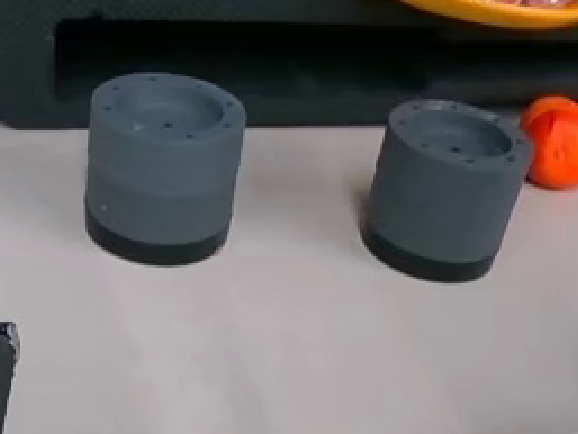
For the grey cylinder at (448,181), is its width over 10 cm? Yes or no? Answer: no
